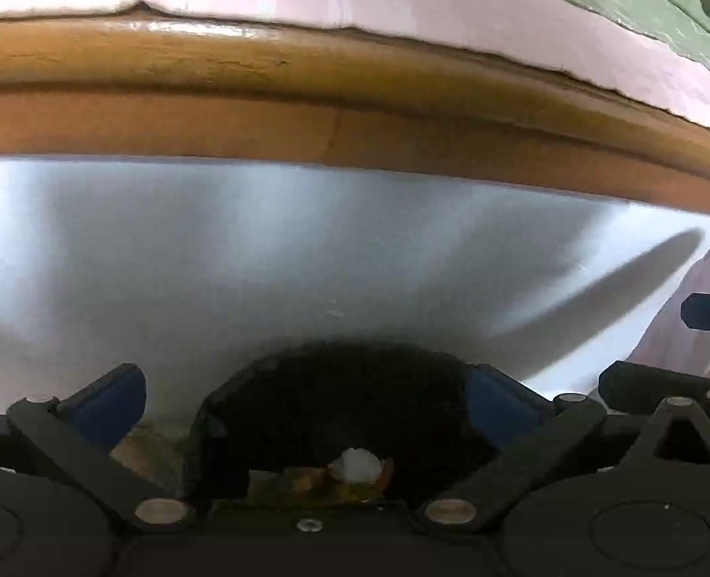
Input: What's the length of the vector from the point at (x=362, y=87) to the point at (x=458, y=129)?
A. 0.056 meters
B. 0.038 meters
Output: A
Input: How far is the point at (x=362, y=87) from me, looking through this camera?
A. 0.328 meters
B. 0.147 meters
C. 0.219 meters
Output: B
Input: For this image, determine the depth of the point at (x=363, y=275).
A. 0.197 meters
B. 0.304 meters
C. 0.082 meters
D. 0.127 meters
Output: B
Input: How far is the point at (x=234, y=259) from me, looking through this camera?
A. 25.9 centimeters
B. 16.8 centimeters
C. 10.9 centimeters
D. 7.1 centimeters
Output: A
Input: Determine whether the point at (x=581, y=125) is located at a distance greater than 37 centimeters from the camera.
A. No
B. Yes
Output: A
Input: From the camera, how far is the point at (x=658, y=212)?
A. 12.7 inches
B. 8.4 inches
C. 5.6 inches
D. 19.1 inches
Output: A
